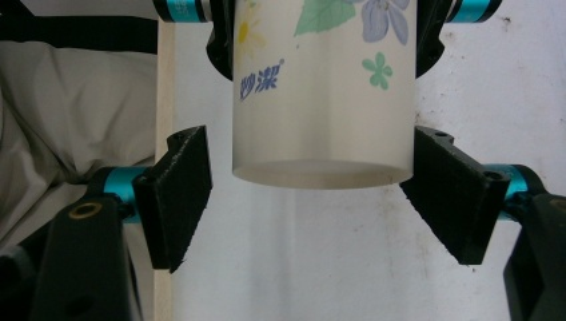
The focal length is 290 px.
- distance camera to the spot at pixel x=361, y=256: 8 inches.
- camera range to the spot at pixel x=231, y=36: 4 inches.
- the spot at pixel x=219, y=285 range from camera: 7 inches.
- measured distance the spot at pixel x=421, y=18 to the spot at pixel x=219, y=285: 7 inches.
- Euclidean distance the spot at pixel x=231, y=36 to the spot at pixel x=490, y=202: 3 inches.
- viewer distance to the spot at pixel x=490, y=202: 3 inches.
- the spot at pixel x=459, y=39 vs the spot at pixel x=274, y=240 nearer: The spot at pixel x=274, y=240.
